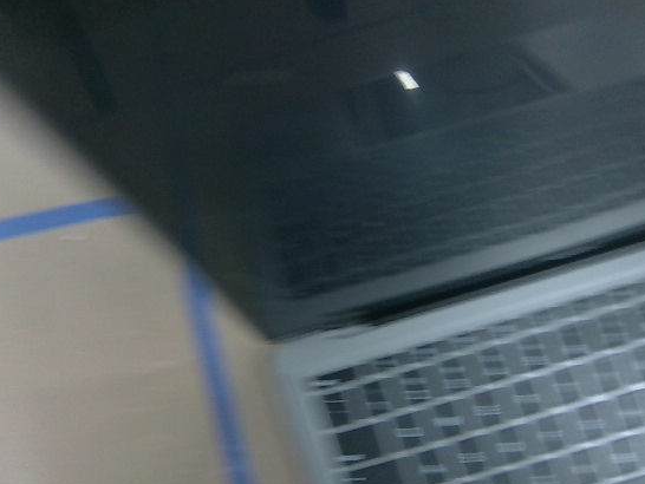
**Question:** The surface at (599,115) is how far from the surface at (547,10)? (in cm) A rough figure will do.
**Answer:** 5 centimeters

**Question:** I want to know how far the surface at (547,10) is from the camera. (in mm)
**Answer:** 98 millimeters

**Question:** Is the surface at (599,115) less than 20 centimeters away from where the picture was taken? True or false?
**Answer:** true

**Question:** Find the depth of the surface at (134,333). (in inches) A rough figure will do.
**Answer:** 10 inches

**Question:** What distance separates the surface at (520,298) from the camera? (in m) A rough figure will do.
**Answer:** 0.26 meters

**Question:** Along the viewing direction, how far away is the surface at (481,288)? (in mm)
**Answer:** 262 millimeters

